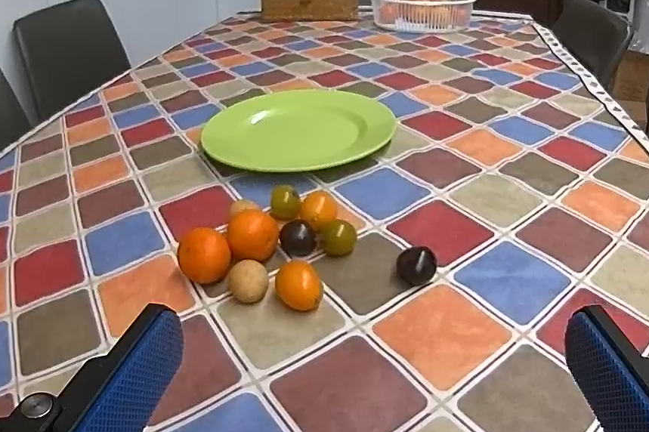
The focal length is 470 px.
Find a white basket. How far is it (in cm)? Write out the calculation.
Location: (411, 10)
Edges: (372, 10), (471, 10)
Apparent size = 471 − 372 = 99 px
Physical size ≈ 23.1 cm
Depth = focal length × physical size / apparent size = 470 × 23.1 / 99 = 109.7 cm
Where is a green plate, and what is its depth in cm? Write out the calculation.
Location: (285, 130)
Edges: (200, 138), (396, 123)
Apparent size = √((396 − 200)² + (138 − 123)²) = 197 px
Physical size ≈ 21.9 cm
Depth = focal length × physical size / apparent size = 470 × 21.9 / 197 = 52.2 cm
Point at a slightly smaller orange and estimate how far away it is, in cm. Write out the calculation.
Location: (251, 232)
Edges: (227, 231), (278, 236)
Apparent size = √((278 − 227)² + (236 − 231)²) = 51 px
Physical size ≈ 3.7 cm
Depth = focal length × physical size / apparent size = 470 × 3.7 / 51 = 34.1 cm
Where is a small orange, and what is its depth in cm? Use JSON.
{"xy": [205, 256], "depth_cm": 30.5}
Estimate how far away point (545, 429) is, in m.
0.21
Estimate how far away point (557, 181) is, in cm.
44.7
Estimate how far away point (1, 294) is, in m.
0.28
